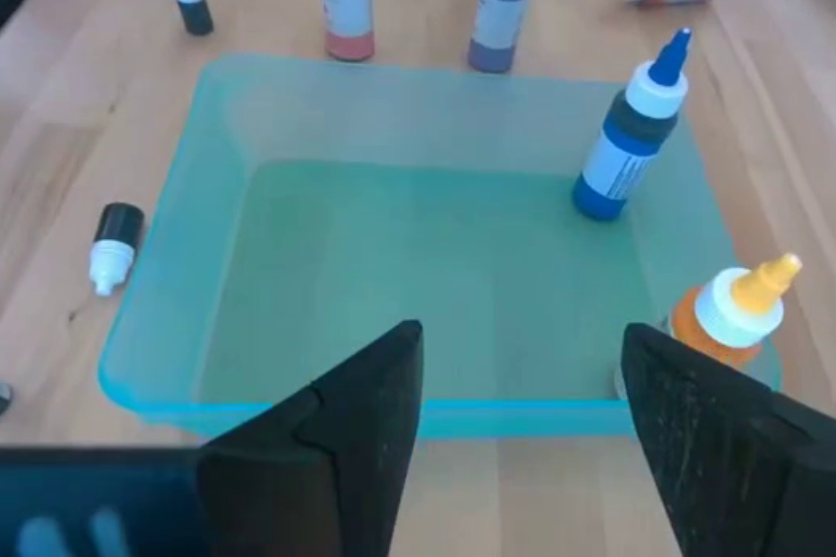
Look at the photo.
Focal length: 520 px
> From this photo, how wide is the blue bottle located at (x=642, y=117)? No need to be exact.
32 millimeters
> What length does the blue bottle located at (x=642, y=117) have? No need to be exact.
110 millimeters
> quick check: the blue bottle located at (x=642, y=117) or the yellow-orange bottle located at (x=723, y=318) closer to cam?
the yellow-orange bottle
